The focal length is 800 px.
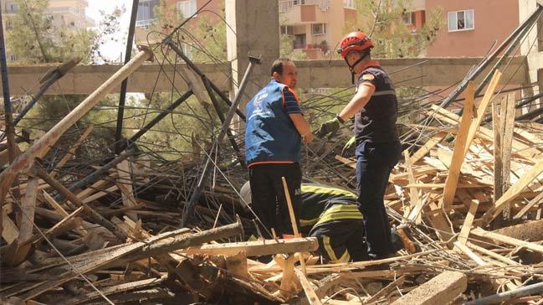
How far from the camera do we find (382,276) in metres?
5.41

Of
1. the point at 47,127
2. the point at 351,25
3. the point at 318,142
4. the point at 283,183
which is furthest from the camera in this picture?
the point at 351,25

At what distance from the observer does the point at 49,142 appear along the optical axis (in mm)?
4230

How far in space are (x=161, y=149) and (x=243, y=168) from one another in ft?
4.88

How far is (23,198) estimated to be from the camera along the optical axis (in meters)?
5.69

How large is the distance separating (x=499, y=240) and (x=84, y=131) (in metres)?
4.29

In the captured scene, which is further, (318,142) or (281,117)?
(318,142)

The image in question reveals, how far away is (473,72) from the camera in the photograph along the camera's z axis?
1038cm

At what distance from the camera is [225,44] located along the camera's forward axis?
21.4 meters

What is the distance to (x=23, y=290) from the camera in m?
4.44

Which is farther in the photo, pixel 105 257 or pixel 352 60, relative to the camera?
pixel 352 60

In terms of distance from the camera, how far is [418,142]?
340 inches

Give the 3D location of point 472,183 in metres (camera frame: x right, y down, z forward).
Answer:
(1.80, 0.27, 7.12)

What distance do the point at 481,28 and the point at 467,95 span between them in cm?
3187

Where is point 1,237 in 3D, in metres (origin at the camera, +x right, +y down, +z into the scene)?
(-1.65, 0.52, 4.86)

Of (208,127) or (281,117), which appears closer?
(281,117)

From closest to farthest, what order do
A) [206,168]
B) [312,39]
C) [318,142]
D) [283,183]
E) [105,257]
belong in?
[105,257] < [283,183] < [206,168] < [318,142] < [312,39]

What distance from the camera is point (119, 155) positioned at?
8086mm

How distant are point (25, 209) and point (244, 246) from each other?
4.75 ft

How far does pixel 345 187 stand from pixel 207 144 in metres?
1.63

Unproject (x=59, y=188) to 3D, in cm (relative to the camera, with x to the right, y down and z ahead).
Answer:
(-133, 22, 498)

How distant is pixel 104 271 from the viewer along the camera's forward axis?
4.93 meters

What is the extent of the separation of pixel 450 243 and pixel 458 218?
0.81 metres
